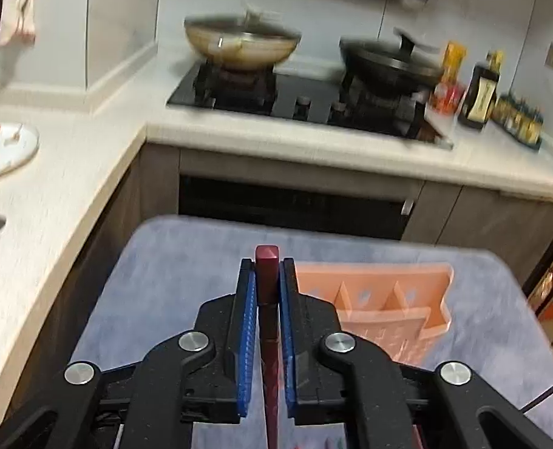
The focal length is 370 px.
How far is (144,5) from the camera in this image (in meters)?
0.934

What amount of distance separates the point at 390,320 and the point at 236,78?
32.46 inches

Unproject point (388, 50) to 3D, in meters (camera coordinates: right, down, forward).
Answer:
(0.315, -0.471, 0.914)

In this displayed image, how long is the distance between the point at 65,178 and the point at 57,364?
29.5 cm

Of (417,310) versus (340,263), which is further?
(340,263)

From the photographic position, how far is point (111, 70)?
0.818m

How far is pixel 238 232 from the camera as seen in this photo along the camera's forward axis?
62.2 centimetres

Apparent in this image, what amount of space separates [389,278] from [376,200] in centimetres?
54.8

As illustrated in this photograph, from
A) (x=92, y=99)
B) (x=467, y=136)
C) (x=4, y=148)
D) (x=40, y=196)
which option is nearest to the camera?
(x=40, y=196)

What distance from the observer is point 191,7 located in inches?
43.00

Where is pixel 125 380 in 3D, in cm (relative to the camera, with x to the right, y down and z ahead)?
(-3.0, 3.3, 6.7)

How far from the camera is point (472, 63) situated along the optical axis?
4.048 ft

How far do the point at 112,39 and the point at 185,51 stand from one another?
0.461 m

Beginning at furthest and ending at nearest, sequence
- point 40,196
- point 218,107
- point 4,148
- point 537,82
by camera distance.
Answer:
point 537,82, point 218,107, point 4,148, point 40,196

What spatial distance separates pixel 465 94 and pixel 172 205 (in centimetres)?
103.2

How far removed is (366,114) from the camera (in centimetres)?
99.4

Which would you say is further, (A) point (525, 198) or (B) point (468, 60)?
(B) point (468, 60)

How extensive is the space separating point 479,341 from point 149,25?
1.222m

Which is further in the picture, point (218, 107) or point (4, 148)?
point (218, 107)

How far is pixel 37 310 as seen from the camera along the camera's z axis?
1.165 ft

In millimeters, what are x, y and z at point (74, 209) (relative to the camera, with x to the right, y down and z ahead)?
(-291, -15, 485)

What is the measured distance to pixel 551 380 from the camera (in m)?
0.423

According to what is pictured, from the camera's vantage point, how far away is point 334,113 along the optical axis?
2.982ft
